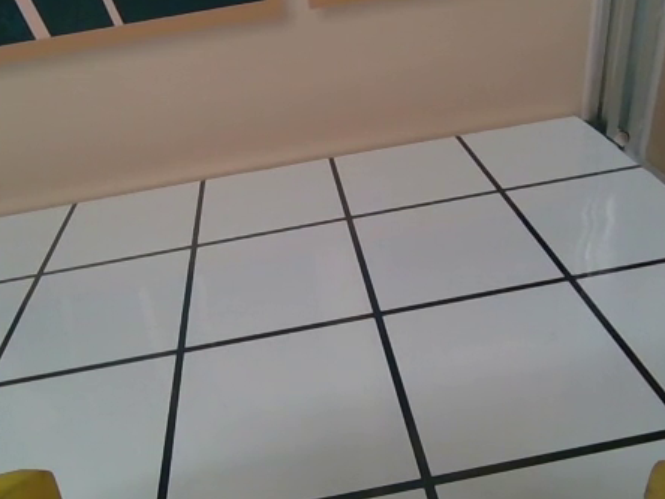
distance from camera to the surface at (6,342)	12.5 inches
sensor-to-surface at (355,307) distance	11.9 inches
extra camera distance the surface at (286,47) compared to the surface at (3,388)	6.9 inches
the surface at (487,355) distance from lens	10.3 inches
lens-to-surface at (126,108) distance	18.5 inches
